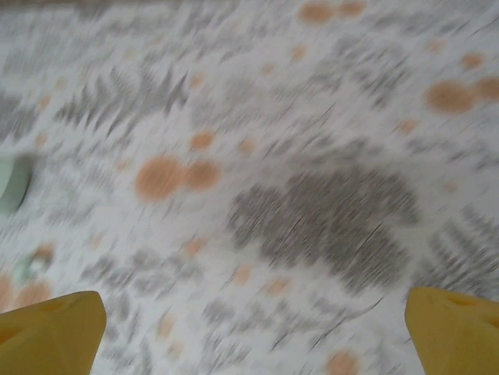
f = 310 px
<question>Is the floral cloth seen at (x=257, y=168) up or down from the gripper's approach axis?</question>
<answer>Move down.</answer>
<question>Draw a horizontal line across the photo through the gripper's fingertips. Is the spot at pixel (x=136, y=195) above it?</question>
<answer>Yes.</answer>
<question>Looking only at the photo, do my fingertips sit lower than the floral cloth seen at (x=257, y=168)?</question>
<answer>Yes.</answer>
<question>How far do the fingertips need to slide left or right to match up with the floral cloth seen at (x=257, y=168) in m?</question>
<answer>It's 0.006 meters right.</answer>
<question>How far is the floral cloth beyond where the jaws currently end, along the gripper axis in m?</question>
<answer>It's 0.189 meters.</answer>
